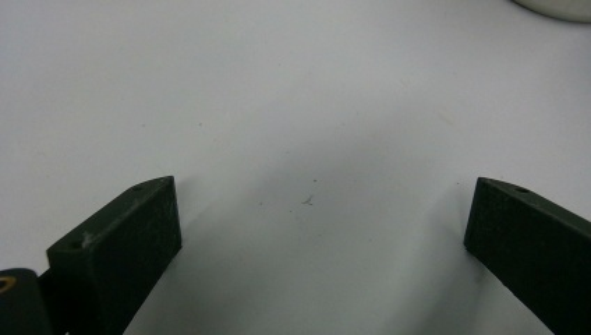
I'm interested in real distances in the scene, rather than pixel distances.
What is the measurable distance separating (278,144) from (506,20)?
13.0 cm

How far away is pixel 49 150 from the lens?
11.4 centimetres

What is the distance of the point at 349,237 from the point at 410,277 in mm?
22

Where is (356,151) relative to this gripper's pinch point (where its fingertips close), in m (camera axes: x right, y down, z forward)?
(0.013, -0.014, 0.001)

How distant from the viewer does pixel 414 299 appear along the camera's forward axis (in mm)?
92

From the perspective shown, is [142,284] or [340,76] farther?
[340,76]

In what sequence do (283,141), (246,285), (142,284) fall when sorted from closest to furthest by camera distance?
(142,284), (246,285), (283,141)

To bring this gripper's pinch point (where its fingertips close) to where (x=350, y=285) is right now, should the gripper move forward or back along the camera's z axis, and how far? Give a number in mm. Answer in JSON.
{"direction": "back", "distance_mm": 20}

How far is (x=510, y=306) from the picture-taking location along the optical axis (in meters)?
0.091

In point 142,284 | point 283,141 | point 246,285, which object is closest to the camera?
point 142,284

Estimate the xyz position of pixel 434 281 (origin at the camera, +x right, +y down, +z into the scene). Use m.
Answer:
(0.043, 0.035, 0.094)

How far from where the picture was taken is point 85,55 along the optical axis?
0.448ft

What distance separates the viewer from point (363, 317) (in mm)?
89

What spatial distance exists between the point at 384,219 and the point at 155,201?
71mm

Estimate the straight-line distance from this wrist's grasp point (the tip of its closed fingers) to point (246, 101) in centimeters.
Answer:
4.7

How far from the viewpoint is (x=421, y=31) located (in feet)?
0.467

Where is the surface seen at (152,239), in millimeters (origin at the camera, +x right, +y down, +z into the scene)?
(-34, 17, 71)

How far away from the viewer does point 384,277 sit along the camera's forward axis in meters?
0.094

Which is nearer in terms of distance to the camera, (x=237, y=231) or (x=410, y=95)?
(x=237, y=231)

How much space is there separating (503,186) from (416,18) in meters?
0.104

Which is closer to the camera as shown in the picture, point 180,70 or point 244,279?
point 244,279

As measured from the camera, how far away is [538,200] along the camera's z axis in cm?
6.9

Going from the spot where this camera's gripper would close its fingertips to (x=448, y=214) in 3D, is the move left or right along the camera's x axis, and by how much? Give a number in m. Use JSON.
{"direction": "right", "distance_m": 0.043}

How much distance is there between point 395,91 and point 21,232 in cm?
14.6

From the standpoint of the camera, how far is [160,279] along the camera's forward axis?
93 mm

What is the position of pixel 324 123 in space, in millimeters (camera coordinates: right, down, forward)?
(11, -17, 120)
